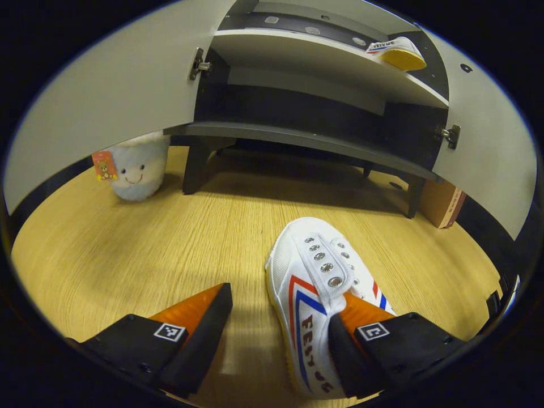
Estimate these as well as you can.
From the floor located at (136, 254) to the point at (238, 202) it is 18.2 centimeters.
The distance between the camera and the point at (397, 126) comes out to 37.4 centimeters.
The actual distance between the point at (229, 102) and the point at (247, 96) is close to 5.3 centimeters.
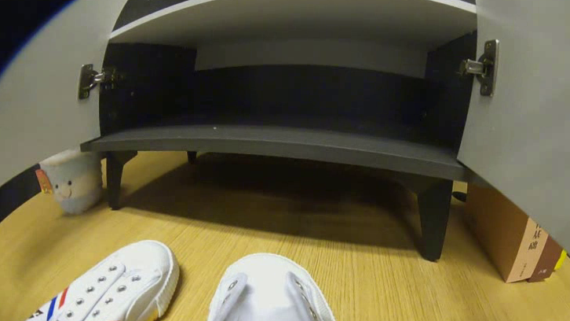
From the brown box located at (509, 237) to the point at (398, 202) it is 18.7 centimeters.
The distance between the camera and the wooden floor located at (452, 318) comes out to 13.6 centimeters.
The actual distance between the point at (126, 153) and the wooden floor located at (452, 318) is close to 44.0 centimeters.
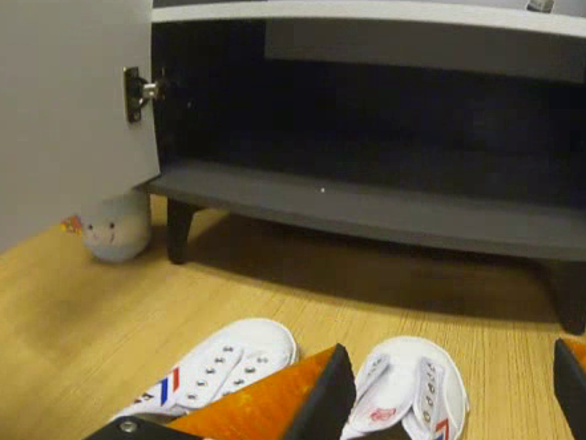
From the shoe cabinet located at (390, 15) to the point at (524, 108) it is 31.1 centimeters.
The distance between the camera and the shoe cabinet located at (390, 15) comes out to 27.3 centimeters.
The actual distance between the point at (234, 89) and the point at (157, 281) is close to 30.2 centimeters.
